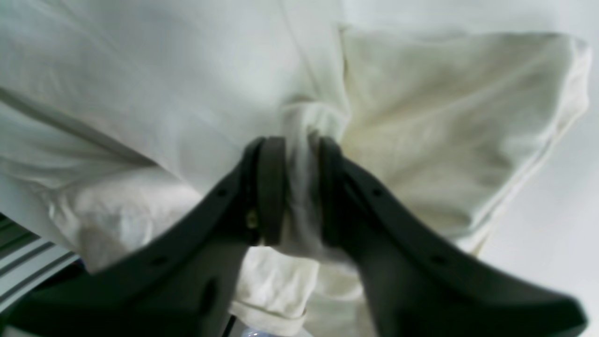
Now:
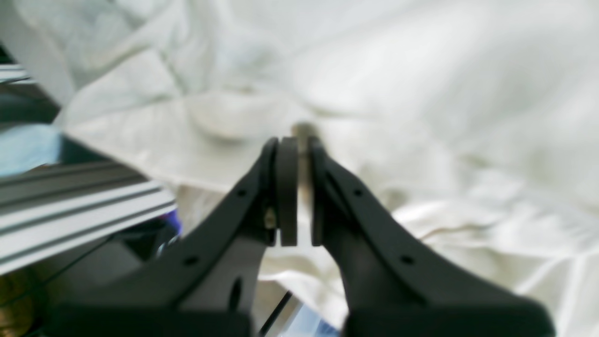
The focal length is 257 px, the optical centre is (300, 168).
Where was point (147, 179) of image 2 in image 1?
[39, 237]
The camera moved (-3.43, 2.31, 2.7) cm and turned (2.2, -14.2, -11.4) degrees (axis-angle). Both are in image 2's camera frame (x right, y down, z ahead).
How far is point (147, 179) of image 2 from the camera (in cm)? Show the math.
Match in image 1: (39, 237)
Lens distortion: small
Without the rotation = (39, 237) rotated by (-2.2, 14.2, 11.4) degrees = (136, 196)
Disparity in y = 196 − 179 = 17 px
Pixels from centre = 196 − 168 = 28 px
Depth = (focal length × move down − pixels from centre × move ahead) / disparity = (257 × 2.31 − 28 × 2.7) / 17 = (593.67 − 75.6) / 17 = 518.07 / 17 = 30.5 cm
